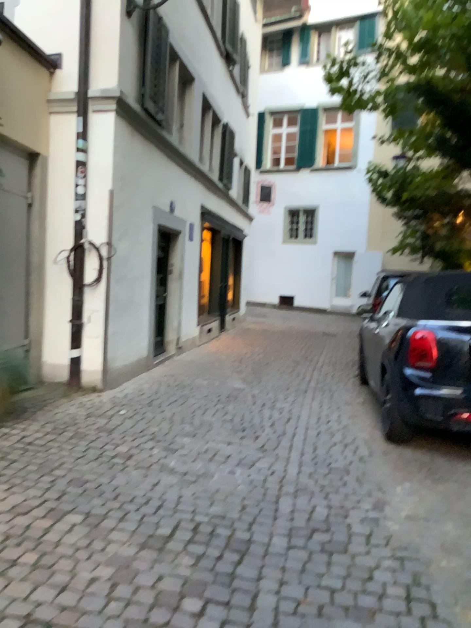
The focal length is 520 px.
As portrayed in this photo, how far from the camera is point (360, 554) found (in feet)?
8.16

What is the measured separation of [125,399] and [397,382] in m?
2.53

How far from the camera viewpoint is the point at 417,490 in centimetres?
327

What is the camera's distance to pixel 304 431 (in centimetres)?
446

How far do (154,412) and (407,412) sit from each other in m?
2.15

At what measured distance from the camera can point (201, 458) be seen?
364 centimetres

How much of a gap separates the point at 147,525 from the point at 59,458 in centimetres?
105

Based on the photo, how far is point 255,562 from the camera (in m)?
2.39

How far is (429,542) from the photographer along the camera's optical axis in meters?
2.62

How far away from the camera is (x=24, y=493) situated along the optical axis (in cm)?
289

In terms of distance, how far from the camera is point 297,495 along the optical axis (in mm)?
3139

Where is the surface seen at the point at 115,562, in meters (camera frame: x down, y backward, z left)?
(1.12, -2.29, 0.53)

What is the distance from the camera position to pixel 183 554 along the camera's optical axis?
240cm

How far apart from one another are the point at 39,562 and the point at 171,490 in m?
0.96

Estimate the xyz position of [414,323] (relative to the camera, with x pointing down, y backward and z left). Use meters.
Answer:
(0.13, -4.04, -1.40)

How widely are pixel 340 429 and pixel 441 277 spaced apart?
61.0 inches

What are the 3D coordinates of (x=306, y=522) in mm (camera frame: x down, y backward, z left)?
(1160, -2803, -388)
